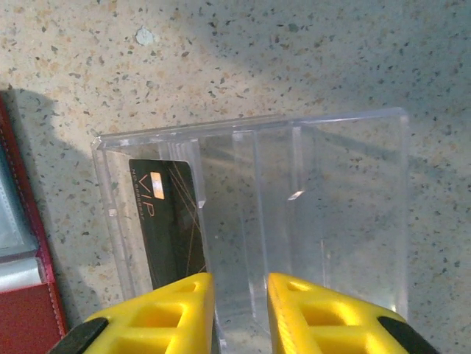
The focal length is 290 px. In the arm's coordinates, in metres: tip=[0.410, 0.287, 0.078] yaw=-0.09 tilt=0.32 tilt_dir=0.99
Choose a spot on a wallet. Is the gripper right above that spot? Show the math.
Wallet: pixel (32, 313)
Spot straight below the gripper: (221, 224)
Error right in the picture ≈ -0.099 m
Error up in the picture ≈ -0.041 m
Picture right, in the arm's axes = (cos(yaw), sin(yaw)) = (cos(-0.09), sin(-0.09)) = (0.996, -0.090)
Picture up, in the arm's axes = (-sin(yaw), cos(yaw)) = (0.090, 0.996)
Move = error right × picture right + error up × picture up = -0.099 × (0.996, -0.090) + (-0.041) × (0.090, 0.996) = (-0.102, -0.032) m
Target = tip + move = (0.410, 0.287) + (-0.102, -0.032) = (0.308, 0.255) m
Distance to move = √((-0.102)² + (-0.032)²) = 0.107 m
Lined up (within 0.02 m)? 0.107 ≥ 0.02, so no
